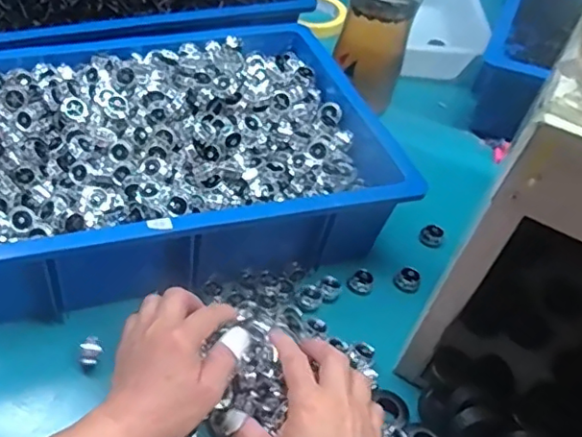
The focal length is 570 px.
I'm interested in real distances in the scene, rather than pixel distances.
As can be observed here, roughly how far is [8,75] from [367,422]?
528 mm

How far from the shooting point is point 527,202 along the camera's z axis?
387 millimetres

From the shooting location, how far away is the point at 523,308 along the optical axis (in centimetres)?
58.8

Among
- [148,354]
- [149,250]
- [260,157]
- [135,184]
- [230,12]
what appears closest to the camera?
[148,354]

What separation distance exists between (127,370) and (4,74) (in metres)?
0.404

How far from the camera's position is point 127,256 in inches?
19.12

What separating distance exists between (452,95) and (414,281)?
0.389 m

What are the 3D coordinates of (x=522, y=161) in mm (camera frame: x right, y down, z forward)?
(131, -32, 369)

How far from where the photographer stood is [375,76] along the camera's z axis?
2.601ft

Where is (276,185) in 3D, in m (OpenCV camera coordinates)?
(-0.021, -0.033, 0.601)

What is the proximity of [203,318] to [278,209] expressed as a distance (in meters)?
0.127

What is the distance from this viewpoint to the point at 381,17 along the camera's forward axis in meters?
0.733

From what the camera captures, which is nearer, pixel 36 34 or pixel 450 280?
pixel 450 280

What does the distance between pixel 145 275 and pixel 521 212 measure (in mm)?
308

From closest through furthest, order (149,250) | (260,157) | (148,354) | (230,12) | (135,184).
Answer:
1. (148,354)
2. (149,250)
3. (135,184)
4. (260,157)
5. (230,12)

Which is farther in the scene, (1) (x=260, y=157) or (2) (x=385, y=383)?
(1) (x=260, y=157)

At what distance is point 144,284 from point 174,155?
0.467 ft

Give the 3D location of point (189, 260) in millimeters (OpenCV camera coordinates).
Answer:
(-95, 39, 512)

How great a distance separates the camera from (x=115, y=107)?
0.582 metres

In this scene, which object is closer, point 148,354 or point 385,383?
point 148,354

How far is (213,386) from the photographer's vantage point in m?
0.416

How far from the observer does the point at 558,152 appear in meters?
0.358

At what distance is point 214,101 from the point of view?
0.609 metres
